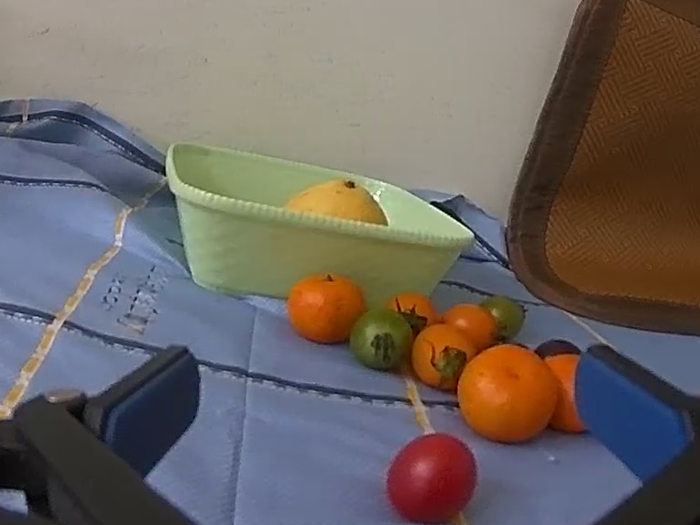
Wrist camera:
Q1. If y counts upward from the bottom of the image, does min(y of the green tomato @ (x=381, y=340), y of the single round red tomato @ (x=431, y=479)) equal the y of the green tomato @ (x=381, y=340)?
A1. no

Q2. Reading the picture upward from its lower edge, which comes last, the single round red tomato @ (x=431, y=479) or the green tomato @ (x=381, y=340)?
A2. the green tomato

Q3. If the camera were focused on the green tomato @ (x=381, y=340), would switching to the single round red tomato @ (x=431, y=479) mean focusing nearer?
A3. yes

